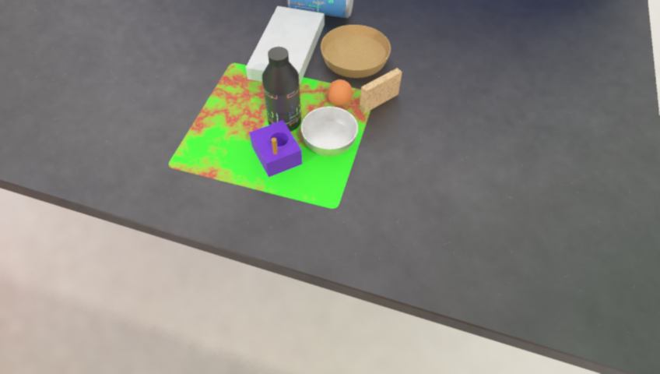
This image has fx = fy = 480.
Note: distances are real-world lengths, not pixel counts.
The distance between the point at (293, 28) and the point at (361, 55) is 13.8 centimetres.
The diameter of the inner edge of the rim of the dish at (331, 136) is 8.6 centimetres.
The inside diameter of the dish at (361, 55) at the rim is 12.4 centimetres.
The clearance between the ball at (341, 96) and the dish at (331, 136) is 2.3 centimetres.
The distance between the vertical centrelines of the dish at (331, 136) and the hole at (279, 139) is 8.2 centimetres.
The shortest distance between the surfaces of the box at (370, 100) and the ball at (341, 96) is 1.7 centimetres.
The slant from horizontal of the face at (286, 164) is 90°.
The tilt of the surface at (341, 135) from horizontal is 0°.
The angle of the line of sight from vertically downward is 35°.
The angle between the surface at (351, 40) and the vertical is 90°.
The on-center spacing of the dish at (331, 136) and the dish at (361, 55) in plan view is 21.1 centimetres.
